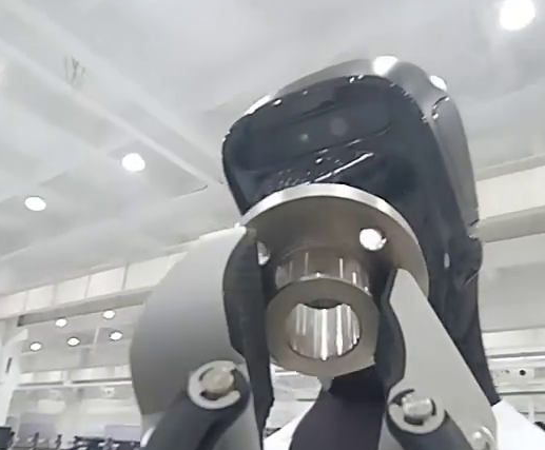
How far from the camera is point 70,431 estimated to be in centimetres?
688.1

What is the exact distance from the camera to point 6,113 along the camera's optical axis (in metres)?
5.887

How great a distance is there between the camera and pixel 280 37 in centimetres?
499.3

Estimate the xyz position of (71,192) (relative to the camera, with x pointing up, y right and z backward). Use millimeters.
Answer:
(421, -2657, -6956)

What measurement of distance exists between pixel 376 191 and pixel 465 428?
0.784 ft

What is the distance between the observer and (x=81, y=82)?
550.3 centimetres

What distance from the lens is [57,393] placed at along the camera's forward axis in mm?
7126

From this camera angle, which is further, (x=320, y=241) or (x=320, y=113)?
(x=320, y=113)

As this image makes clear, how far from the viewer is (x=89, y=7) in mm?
4914

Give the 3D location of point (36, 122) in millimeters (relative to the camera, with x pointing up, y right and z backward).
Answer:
(1136, -2643, -5984)

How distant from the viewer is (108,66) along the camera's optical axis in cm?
533.3

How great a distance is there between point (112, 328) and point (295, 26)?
5043mm

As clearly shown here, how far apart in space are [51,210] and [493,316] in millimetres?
6479

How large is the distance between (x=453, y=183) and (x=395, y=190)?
0.036 meters

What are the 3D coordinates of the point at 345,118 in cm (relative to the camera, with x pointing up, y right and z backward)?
(6.3, 4.4, -30.8)

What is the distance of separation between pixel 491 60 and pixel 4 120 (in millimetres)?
5268

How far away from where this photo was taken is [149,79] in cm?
547.2

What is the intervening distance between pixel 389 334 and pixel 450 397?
0.025 m

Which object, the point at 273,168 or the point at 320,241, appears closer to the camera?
the point at 320,241

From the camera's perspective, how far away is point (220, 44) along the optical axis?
200.84 inches
